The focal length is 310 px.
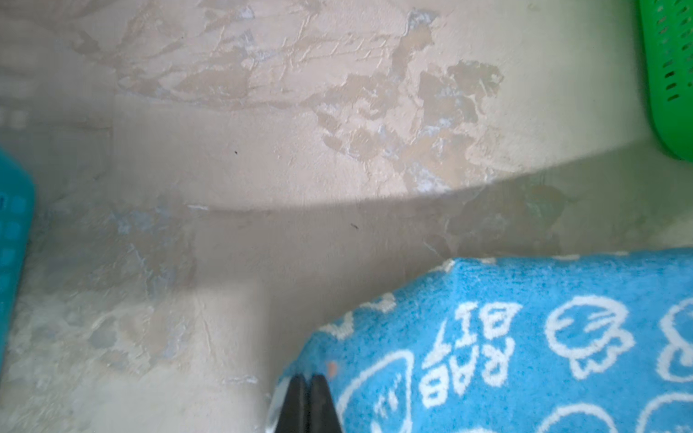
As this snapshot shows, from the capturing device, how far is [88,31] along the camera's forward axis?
0.483 feet

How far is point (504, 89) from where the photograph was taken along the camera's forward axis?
209 mm

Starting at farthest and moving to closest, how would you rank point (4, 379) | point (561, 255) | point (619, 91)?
point (619, 91) > point (561, 255) > point (4, 379)

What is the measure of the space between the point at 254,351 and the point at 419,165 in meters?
0.134

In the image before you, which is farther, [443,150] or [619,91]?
[619,91]

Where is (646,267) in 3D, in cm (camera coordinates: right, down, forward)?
(14.2, 2.2, 17.0)

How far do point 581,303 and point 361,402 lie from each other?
0.407 ft

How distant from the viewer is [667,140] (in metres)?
0.227

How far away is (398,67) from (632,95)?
0.170m

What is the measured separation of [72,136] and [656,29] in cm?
36.6

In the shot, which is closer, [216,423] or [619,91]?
[216,423]

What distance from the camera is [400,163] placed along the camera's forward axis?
187 millimetres

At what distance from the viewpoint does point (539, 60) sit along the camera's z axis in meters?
0.217

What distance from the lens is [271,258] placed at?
0.165 metres

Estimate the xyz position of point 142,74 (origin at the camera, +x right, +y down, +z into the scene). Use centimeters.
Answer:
(-11.5, -7.4, 15.3)

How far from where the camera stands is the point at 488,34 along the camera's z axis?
209mm

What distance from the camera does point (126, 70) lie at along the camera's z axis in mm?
151

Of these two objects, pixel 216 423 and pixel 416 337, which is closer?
pixel 416 337

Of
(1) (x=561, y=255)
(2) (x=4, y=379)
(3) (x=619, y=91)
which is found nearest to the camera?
(2) (x=4, y=379)

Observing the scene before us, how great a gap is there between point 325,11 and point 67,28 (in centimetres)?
14.8

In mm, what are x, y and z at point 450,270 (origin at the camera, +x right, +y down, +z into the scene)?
(45, 21, 145)

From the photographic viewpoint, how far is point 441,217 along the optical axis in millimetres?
191

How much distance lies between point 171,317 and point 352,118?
0.141 metres
